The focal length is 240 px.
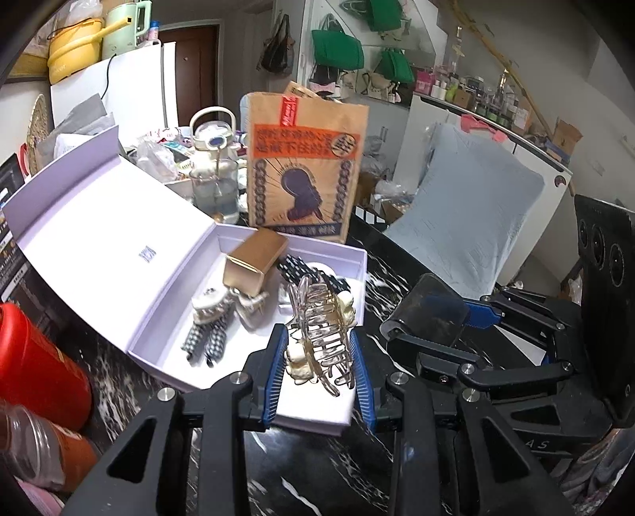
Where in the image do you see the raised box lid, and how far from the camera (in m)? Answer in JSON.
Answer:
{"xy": [119, 222], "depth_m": 0.229}

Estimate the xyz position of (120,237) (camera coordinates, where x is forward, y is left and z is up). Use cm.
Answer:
(22.4, 23.8, 3.7)

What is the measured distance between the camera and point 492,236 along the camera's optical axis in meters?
0.672

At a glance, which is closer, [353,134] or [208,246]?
[353,134]

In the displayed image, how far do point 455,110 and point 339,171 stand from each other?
4.790 ft

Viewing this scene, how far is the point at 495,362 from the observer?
0.268 meters

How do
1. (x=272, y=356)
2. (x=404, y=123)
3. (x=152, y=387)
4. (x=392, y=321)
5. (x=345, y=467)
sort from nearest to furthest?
(x=272, y=356), (x=392, y=321), (x=345, y=467), (x=152, y=387), (x=404, y=123)

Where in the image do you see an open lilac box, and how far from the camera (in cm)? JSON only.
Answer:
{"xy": [309, 426], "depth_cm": 18.9}

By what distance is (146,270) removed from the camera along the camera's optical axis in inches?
9.13

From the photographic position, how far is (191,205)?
31.6cm

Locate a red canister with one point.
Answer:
[36,357]

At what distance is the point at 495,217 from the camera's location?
657mm

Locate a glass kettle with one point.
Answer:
(214, 174)

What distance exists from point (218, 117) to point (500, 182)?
358.3 centimetres

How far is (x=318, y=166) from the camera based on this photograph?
0.302 metres

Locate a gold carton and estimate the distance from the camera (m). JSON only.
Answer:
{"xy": [254, 260], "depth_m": 0.254}

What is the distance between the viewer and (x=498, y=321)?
128mm

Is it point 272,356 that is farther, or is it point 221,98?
point 221,98

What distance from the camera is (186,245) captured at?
0.282 meters

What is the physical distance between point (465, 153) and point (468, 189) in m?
0.134

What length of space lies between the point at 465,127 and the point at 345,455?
5.086 ft

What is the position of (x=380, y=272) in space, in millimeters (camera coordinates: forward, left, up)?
(377, -100, -5)

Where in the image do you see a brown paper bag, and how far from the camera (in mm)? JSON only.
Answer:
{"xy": [303, 166], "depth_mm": 300}
